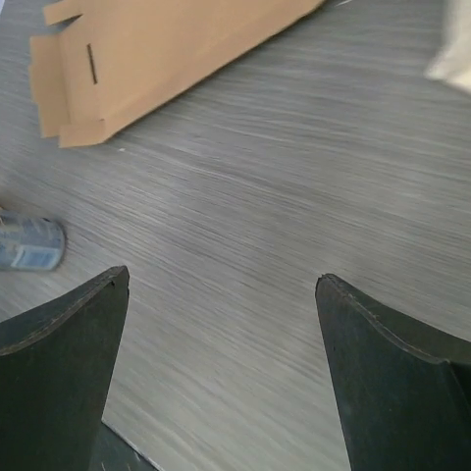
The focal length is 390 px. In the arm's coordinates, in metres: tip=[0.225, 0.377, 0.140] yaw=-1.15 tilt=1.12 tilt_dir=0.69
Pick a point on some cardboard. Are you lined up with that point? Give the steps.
Cardboard: pixel (130, 54)
Going straight down, the gripper lands at: (311, 291)
Gap right in the picture ~ -0.155 m
Gap up in the picture ~ 0.215 m
Picture right, in the arm's axes = (cos(yaw), sin(yaw)) = (cos(-1.15), sin(-1.15)) = (0.408, -0.913)
Picture up, in the arm's axes = (-sin(yaw), cos(yaw)) = (0.913, 0.408)
Move = gap right * picture right + gap up * picture up = -0.155 * (0.408, -0.913) + 0.215 * (0.913, 0.408) = (0.133, 0.229) m
Goal = tip + move = (0.225, 0.377) + (0.133, 0.229) = (0.358, 0.606) m
Length of the move = sqrt(0.133**2 + 0.229**2) = 0.265 m
Lined up (within 0.02 m)? 0.265 >= 0.02, so no
